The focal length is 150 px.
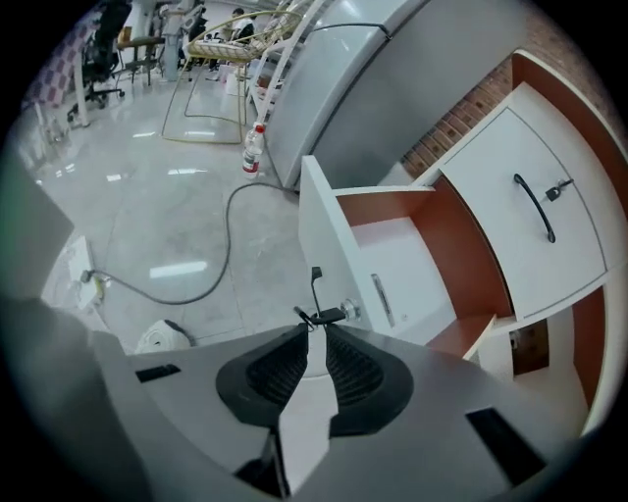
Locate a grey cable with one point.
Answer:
(229,245)

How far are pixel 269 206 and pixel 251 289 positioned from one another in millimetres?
335

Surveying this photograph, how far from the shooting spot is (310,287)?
0.476 meters

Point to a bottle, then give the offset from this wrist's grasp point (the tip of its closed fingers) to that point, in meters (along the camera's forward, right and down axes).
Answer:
(253, 146), offset (0.364, -0.238, -0.451)

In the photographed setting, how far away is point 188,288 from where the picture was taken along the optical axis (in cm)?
30.8

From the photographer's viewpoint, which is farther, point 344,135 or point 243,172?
point 243,172

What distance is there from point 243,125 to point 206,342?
121.3 cm

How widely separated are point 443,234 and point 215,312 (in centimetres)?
55.5

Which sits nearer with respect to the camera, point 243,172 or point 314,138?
point 314,138

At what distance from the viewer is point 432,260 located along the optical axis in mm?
280

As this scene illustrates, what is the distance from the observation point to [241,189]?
0.535 m

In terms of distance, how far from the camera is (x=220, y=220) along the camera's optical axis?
43.7 centimetres

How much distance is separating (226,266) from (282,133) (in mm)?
592

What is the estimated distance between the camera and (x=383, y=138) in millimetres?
501

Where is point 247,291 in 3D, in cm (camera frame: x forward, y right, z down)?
(38.2, -19.5, 11.7)

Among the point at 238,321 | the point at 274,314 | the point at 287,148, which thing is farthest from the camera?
the point at 287,148

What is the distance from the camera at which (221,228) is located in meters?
0.425

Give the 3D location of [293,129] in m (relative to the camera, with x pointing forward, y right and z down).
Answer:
(0.462, -0.089, -0.454)

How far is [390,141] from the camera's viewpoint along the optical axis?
524mm

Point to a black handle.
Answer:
(537, 206)

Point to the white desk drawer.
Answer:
(403, 264)
